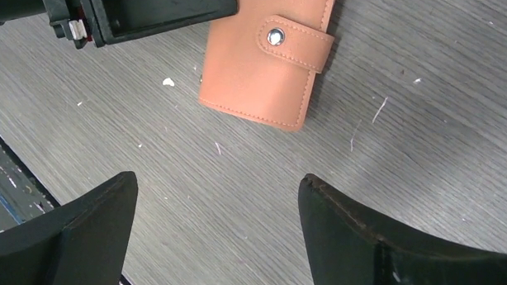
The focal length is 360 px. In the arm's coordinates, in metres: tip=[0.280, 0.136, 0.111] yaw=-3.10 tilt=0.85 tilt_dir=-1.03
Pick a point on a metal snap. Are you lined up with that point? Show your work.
Metal snap: pixel (276, 35)
Spot straight below the gripper: (289, 144)
Offset right in the picture ≈ -0.002 m
Offset up in the picture ≈ 0.067 m
Picture right, in the arm's axes = (cos(yaw), sin(yaw)) = (cos(-3.10), sin(-3.10)) = (-0.999, -0.042)
Picture up, in the arm's axes = (-sin(yaw), cos(yaw)) = (0.042, -0.999)
Move = offset right * picture right + offset up * picture up = -0.002 * (-0.999, -0.042) + 0.067 * (0.042, -0.999) = (0.005, -0.067) m
New position = tip + move = (0.280, 0.136) + (0.005, -0.067) = (0.285, 0.069) m
Distance to move = sqrt(0.005^2 + (-0.067)^2) = 0.067 m
Lined up (within 0.02 m)? 0.067 >= 0.02, so no
